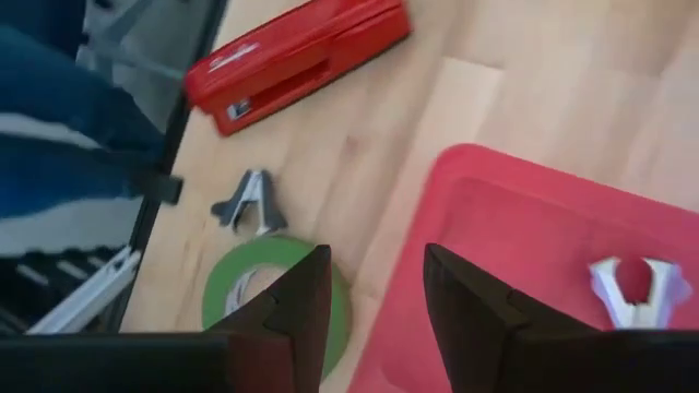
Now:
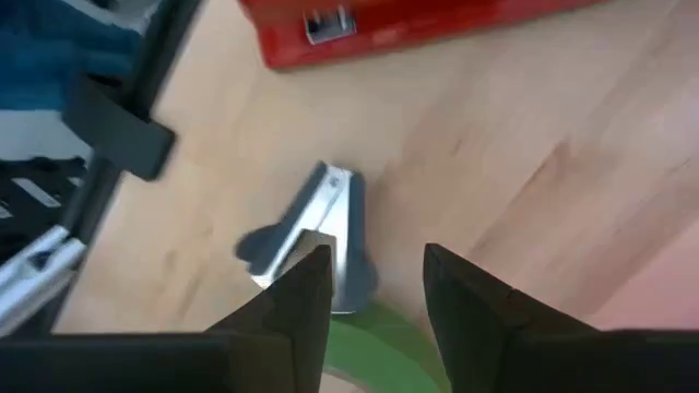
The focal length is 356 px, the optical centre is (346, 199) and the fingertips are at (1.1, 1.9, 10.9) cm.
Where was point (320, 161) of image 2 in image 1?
[248, 169]
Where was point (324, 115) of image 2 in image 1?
[249, 150]
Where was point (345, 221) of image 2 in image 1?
[261, 192]
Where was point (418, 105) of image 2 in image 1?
[286, 136]
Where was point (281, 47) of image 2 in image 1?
[224, 124]
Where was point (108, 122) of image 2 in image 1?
[150, 179]
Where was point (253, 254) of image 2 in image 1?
[221, 212]
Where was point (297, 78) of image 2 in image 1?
[234, 136]
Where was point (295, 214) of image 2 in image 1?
[239, 194]
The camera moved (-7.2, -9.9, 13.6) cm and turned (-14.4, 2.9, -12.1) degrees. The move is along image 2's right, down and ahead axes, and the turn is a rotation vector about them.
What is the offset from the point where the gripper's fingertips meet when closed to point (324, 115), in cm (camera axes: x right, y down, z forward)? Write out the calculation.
Same point in image 1: (249, 150)
Lens distortion: small
Without the rotation = (249, 150) rotated by (14.4, -2.9, 12.1) degrees = (245, 29)
Parallax in y = 29 - 115 = -86 px
Pixels from centre = 29 - 199 = -170 px
Depth = (focal length * move down - pixels from centre * move ahead) / parallax = (356 * (-9.9) - (-170) * 13.6) / (-86) = (-3524.4 - (-2312)) / (-86) = -1212.4 / (-86) = 14.1 cm
Right of the camera = (x - centre x) * depth / focal length = (324 - 346) * 14.1 / 356 = -0.9 cm
Down from the camera = (y - centre y) * depth / focal length = (115 - 199) * 14.1 / 356 = -3.3 cm
From the fingertips = (right, down, depth) - fingertips = (-0.9, -3.3, 14.1) - (1.1, 1.9, 10.9) = (-2.0, -5.2, 3.2) cm
Would closing now pinch that exact spot? no
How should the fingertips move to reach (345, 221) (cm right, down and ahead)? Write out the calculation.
Same point in image 1: (261, 192)
Lens distortion: small
Without the rotation = (261, 192) rotated by (14.4, -2.9, 12.1) degrees = (251, 79)
Parallax in y = 79 - 221 = -142 px
Pixels from centre = 79 - 199 = -120 px
Depth = (focal length * move down - pixels from centre * move ahead) / parallax = (356 * (-9.9) - (-120) * 13.6) / (-142) = (-3524.4 - (-1632)) / (-142) = -1892.4 / (-142) = 13.3 cm
Right of the camera = (x - centre x) * depth / focal length = (345 - 346) * 13.3 / 356 = 0.0 cm
Down from the camera = (y - centre y) * depth / focal length = (221 - 199) * 13.3 / 356 = 0.8 cm
From the fingertips = (right, down, depth) - fingertips = (0.0, 0.8, 13.3) - (1.1, 1.9, 10.9) = (-1.1, -1.1, 2.4) cm
Would closing now pinch that exact spot? no
